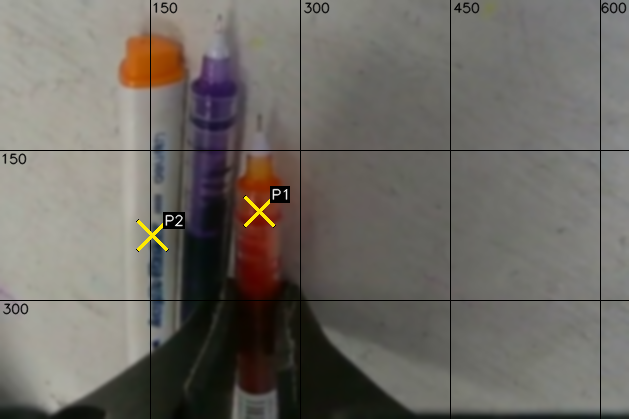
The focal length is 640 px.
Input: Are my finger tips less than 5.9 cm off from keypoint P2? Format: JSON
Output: {"result": true}
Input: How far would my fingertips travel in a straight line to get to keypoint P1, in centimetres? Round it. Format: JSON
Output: {"result_cm": 3}
